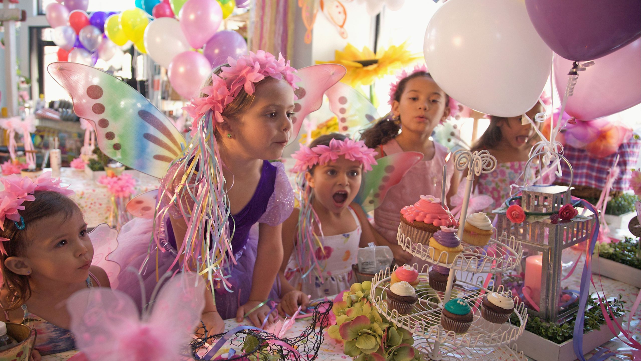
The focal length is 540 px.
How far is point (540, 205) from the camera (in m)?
1.18
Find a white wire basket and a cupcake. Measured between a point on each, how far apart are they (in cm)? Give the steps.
White wire basket: at (434, 306), depth ~ 111.2 cm
Cupcake: at (425, 219), depth ~ 105.0 cm
Offset in the image plane ~ 18.8 cm
Depth offset = 111.2 - 105.0 = 6.2 cm
Total distance = sqrt(offset in the image plane**2 + depth offset**2) = sqrt(18.8**2 + 6.2**2) = 19.8 cm
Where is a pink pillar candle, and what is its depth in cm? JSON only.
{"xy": [534, 276], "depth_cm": 128.5}
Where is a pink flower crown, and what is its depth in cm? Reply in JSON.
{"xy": [240, 81], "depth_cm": 116.3}
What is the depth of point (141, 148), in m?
1.36
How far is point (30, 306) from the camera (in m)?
1.07
